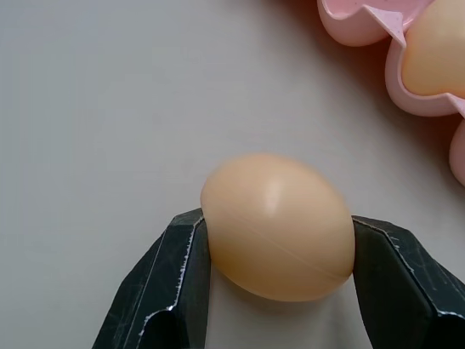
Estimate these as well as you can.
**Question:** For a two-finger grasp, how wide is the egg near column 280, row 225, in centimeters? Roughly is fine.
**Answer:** 4 centimeters

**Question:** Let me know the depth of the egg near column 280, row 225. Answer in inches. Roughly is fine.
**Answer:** 3 inches

